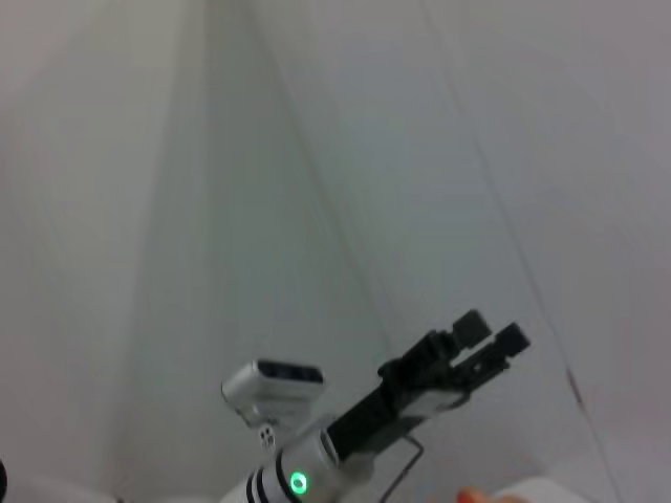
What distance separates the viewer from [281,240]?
869 mm

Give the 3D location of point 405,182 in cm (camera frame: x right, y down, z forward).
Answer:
(7.3, -8.2, 73.9)

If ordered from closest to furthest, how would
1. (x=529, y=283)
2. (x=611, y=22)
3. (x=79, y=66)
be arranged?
(x=611, y=22) < (x=529, y=283) < (x=79, y=66)

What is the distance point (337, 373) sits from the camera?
0.899 meters

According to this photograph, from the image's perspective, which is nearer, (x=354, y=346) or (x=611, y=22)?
(x=611, y=22)

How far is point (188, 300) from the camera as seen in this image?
2.963 feet

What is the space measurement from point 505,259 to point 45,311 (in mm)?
666

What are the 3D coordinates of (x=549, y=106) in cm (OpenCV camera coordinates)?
(18.2, -12.9, 56.0)

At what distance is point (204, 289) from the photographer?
2.942ft

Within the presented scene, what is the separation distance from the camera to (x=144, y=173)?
0.874 metres

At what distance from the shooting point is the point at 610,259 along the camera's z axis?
0.563 meters

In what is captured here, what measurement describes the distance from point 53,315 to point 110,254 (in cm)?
13.2

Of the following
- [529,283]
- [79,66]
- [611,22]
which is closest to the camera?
[611,22]

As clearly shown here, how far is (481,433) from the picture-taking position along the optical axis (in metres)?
0.788

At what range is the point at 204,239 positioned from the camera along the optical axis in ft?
2.893

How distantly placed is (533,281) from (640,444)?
0.179 meters

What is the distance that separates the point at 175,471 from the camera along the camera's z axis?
3.153 feet

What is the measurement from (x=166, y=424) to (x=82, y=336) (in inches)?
7.01

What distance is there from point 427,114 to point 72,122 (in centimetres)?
49.8

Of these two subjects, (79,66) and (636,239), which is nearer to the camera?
(636,239)

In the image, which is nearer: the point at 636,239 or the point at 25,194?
the point at 636,239

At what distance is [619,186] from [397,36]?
28.0 cm

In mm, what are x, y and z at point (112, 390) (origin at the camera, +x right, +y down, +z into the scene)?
(-339, 203, 945)
